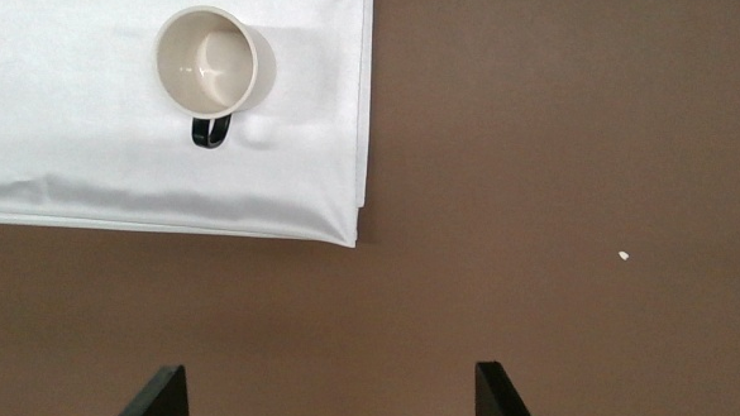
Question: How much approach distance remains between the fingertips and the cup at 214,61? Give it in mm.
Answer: 362 millimetres

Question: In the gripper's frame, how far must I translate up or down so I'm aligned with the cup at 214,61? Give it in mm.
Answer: up 155 millimetres

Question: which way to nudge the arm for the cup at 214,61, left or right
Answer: left

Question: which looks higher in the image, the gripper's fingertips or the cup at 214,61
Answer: the cup at 214,61

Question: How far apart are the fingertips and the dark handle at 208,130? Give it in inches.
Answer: 14.8 inches

